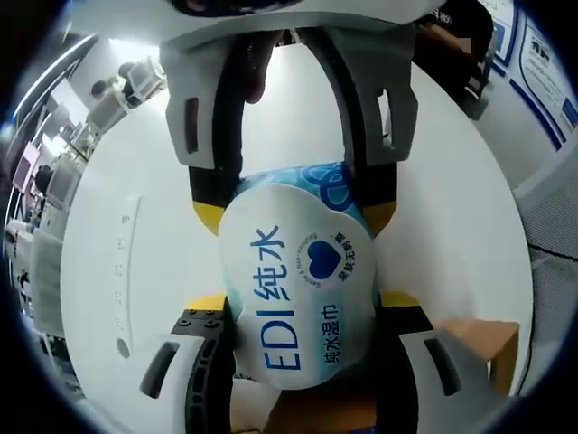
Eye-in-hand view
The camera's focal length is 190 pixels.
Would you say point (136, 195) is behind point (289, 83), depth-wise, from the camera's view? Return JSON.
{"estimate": false}
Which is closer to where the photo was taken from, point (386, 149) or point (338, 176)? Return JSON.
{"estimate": "point (386, 149)"}
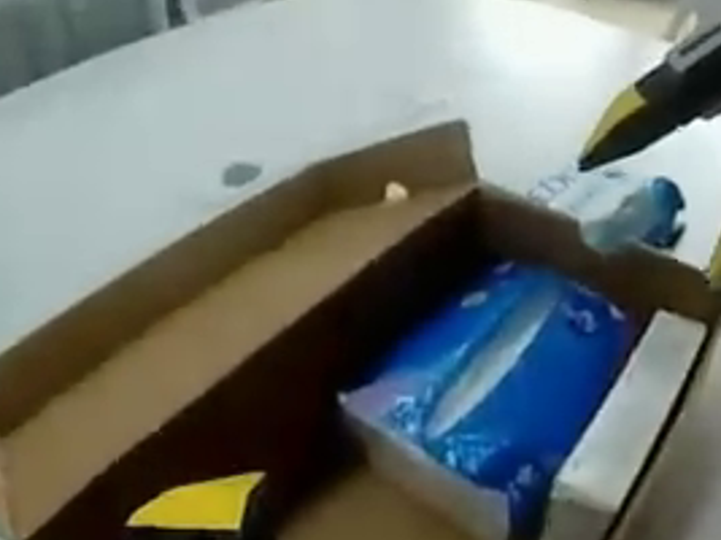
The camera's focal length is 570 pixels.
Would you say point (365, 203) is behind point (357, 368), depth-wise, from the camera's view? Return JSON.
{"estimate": true}
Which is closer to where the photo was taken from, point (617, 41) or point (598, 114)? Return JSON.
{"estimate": "point (598, 114)"}
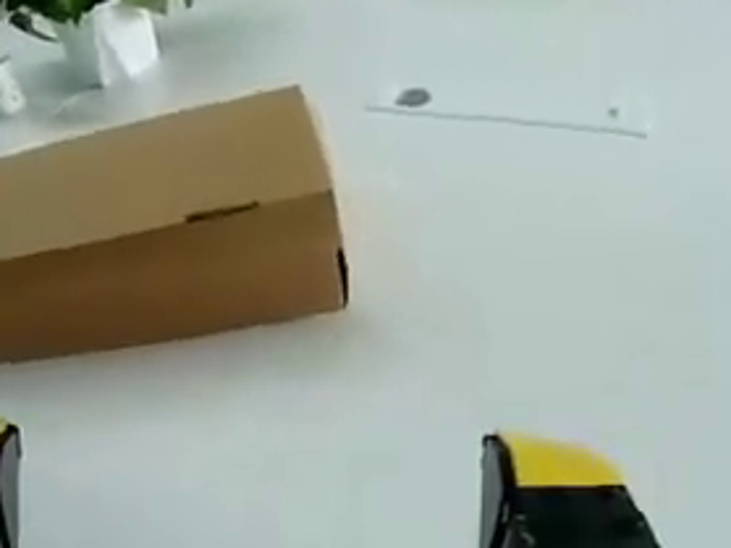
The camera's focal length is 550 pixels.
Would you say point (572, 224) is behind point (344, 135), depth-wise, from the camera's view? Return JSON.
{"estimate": false}
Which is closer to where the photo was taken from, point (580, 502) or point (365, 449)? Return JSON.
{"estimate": "point (580, 502)"}
